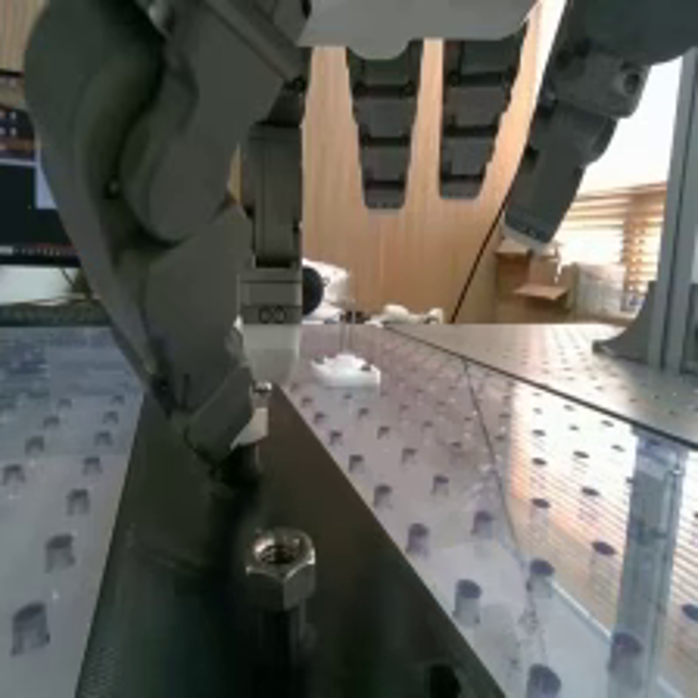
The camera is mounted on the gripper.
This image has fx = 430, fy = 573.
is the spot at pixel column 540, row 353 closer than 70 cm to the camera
yes

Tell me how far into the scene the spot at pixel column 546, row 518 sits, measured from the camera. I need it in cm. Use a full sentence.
The z-distance from the camera to the spot at pixel column 546, row 518 is 14.3 cm.

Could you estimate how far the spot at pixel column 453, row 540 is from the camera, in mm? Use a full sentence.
The distance between the lens and the spot at pixel column 453, row 540 is 129 mm.

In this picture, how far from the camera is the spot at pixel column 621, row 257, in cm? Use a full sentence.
In camera coordinates, the spot at pixel column 621, row 257 has a depth of 268.3 cm.

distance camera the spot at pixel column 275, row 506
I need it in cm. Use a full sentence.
The estimated depth of the spot at pixel column 275, row 506 from the camera is 12.8 cm.

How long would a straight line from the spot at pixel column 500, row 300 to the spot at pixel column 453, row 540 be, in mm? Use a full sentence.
Measured point to point, the spot at pixel column 500, row 300 and the spot at pixel column 453, row 540 are 3474 mm apart.

